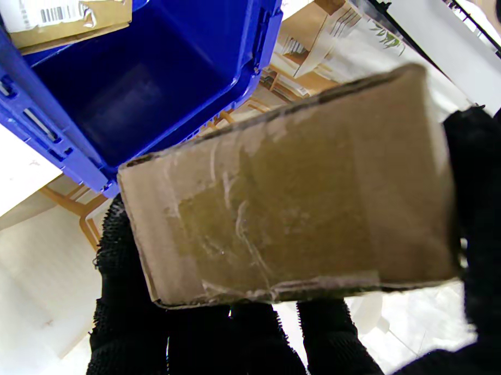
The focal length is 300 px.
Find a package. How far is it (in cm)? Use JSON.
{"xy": [291, 208], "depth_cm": 7.3}
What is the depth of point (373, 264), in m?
0.069
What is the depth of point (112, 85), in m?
0.300
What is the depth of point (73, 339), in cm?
49.2
